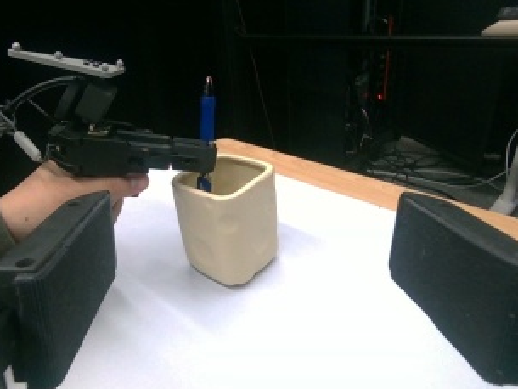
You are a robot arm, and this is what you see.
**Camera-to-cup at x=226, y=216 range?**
approx. 32.4 cm

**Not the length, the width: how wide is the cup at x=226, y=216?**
approx. 9.6 cm

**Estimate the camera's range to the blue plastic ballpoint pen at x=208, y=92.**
approx. 31.8 cm

